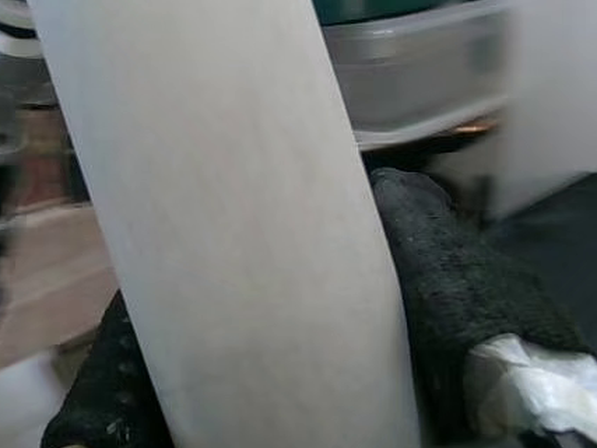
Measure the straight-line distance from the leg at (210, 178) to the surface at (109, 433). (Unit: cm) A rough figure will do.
The vector from the leg at (210, 178) to the surface at (109, 433) has a length of 3 centimeters.

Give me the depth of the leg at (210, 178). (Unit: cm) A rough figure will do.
From the viewpoint of this photo, the leg at (210, 178) is 6 centimeters away.

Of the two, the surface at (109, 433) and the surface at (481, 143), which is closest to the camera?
Measured from the camera, the closer of the surface at (109, 433) and the surface at (481, 143) is the surface at (109, 433).

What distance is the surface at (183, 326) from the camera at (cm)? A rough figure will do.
The camera is separated from the surface at (183, 326) by 6 centimeters.

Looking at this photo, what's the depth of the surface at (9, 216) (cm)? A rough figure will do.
Relative to the camera, the surface at (9, 216) sits at a depth of 37 centimeters.

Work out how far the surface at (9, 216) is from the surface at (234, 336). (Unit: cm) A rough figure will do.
Going straight from the surface at (9, 216) to the surface at (234, 336) covers 37 centimeters.

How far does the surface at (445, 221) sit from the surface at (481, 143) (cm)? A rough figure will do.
The Euclidean distance from the surface at (481, 143) to the surface at (445, 221) measures 87 centimeters.

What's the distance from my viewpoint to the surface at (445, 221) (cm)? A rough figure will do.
The depth at the surface at (445, 221) is 7 centimeters.

